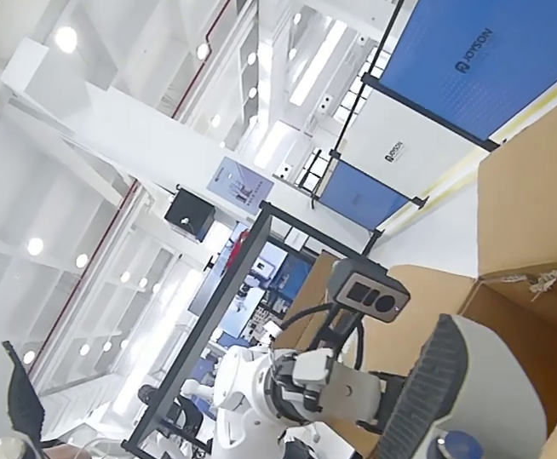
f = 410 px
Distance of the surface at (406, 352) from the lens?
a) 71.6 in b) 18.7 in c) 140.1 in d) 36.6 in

b

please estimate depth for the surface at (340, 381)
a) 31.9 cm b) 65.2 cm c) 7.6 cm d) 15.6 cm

a

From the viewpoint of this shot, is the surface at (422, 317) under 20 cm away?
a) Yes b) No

b

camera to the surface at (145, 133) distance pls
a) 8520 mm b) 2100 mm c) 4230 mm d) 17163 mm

c

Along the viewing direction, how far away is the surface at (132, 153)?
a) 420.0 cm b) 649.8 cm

a

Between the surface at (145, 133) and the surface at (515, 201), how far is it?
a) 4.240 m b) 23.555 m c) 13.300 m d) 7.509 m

a

